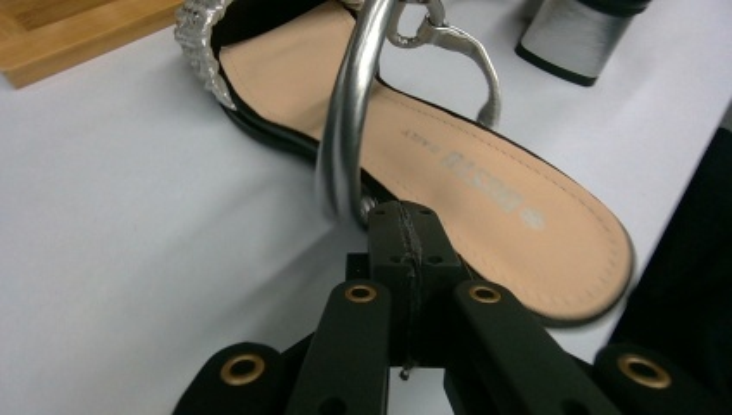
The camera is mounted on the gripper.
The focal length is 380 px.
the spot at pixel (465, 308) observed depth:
67 millimetres
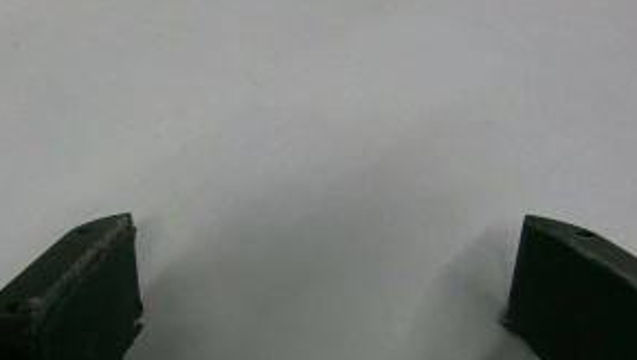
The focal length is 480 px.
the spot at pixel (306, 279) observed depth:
109 millimetres
